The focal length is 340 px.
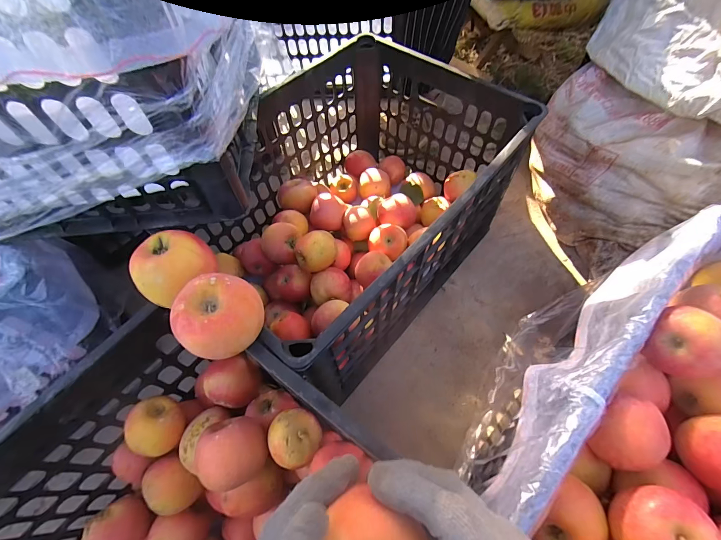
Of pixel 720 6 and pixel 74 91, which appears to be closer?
pixel 74 91

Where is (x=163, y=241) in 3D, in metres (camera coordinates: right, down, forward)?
(-0.174, -0.025, 0.302)

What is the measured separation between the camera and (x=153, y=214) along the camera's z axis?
0.374 meters

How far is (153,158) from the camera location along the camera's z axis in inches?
12.22

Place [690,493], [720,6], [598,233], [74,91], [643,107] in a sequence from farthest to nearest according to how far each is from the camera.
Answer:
[598,233] > [643,107] > [720,6] > [690,493] > [74,91]

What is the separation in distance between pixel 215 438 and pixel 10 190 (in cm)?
29.9

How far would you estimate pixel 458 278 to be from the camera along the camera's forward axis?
65.0 cm

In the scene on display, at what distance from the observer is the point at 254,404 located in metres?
0.384

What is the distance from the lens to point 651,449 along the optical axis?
27.3 centimetres

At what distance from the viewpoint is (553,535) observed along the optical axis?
27.6 centimetres

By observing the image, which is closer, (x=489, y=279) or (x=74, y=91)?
(x=74, y=91)

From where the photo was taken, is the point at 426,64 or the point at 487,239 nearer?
the point at 426,64

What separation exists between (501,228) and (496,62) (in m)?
0.593

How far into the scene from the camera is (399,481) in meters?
0.180

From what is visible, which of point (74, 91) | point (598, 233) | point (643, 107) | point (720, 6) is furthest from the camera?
point (598, 233)

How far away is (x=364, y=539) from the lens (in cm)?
16.8

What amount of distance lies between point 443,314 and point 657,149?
0.392 m

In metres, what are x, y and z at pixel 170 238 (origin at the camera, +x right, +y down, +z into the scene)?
(-0.169, -0.028, 0.302)

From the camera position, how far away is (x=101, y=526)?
365 mm

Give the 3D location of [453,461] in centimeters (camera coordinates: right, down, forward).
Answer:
(13.6, 28.2, 49.9)

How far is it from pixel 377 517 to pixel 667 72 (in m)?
0.635

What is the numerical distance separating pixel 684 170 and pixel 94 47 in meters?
0.669

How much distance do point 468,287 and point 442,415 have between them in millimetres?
235
